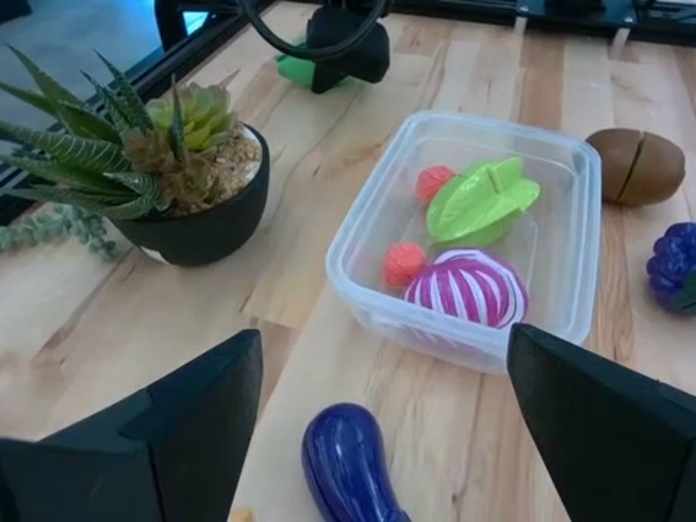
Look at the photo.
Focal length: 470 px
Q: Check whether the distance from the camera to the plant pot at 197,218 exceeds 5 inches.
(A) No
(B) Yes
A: (B)
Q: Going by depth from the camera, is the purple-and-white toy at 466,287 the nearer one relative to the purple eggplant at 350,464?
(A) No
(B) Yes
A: (A)
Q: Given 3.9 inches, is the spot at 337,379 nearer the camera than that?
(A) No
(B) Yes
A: (A)
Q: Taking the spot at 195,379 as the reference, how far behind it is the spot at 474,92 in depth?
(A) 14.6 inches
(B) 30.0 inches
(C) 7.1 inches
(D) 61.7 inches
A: (A)
